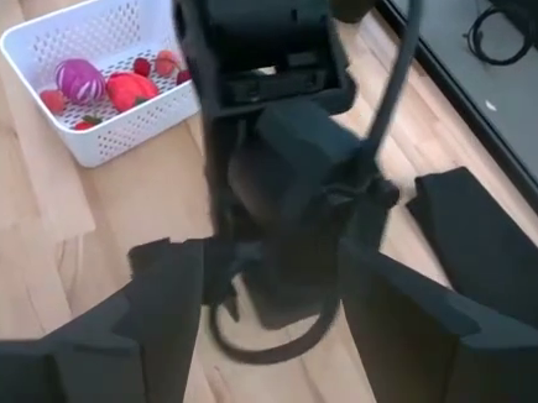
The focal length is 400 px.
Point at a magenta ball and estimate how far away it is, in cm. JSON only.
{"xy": [81, 79], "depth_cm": 43.3}
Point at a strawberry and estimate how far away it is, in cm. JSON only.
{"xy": [140, 67], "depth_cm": 49.2}
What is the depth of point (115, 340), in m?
0.057
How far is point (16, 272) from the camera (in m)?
0.379
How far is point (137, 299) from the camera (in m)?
0.070
